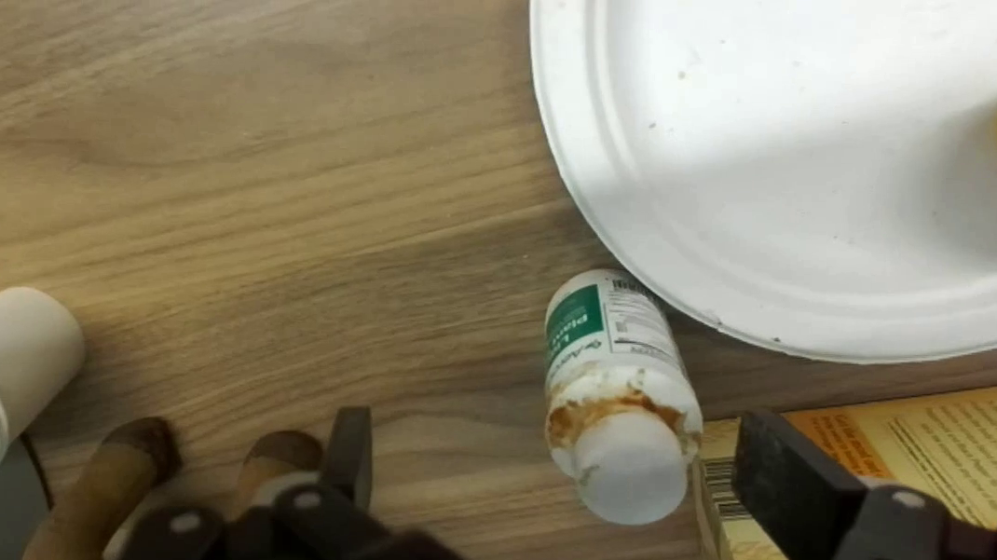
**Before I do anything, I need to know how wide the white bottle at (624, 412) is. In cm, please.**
3.8

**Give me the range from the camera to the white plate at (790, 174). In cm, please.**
21.8

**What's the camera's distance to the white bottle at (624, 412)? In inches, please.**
6.8

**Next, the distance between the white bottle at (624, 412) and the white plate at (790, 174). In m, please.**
0.107

